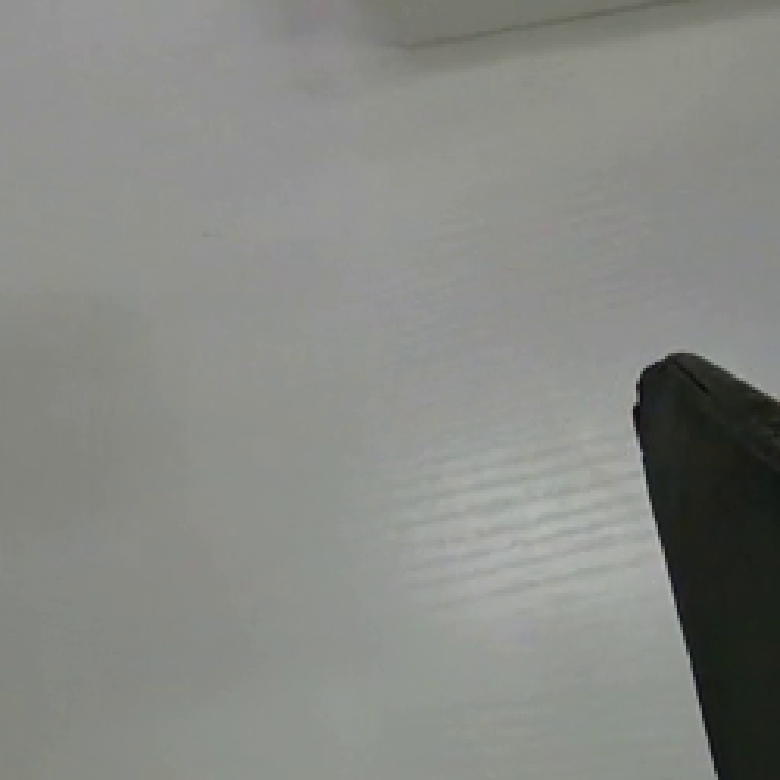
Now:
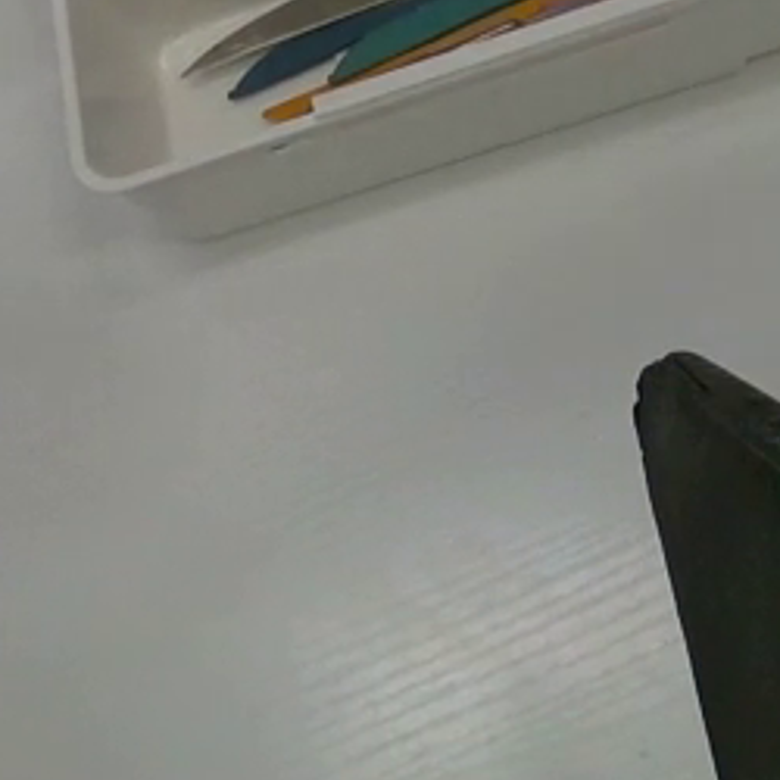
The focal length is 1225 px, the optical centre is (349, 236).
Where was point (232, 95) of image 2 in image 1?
out of view
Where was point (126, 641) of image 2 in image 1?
[280, 437]
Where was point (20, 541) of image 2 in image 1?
[185, 322]
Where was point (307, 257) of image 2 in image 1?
[517, 78]
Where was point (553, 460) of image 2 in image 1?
[752, 328]
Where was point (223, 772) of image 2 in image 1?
[361, 579]
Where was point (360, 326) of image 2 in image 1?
[564, 158]
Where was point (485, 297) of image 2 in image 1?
[703, 148]
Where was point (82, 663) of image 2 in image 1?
[234, 450]
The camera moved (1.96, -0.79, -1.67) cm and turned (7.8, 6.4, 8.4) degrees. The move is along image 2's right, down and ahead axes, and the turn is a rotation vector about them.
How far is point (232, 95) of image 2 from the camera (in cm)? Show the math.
In image 1: out of view, so can't triangulate
Depth ≈ 42.9 cm
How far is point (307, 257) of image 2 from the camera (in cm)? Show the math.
In image 1: (517, 78)
Lens distortion: small
Without the rotation = (517, 78) rotated by (-7.8, -6.4, -8.4) degrees = (366, 233)
Disparity in x = 366 − 307 = 59 px
Pixels from centre = 366 − 349 = 17 px
Depth = (focal length × move right − pixels from centre × move ahead) / disparity = (1225 × 1.96 − 17 × (-1.67)) / 59 = (2401 − (-28.39)) / 59 = 2429.39 / 59 = 41.2 cm
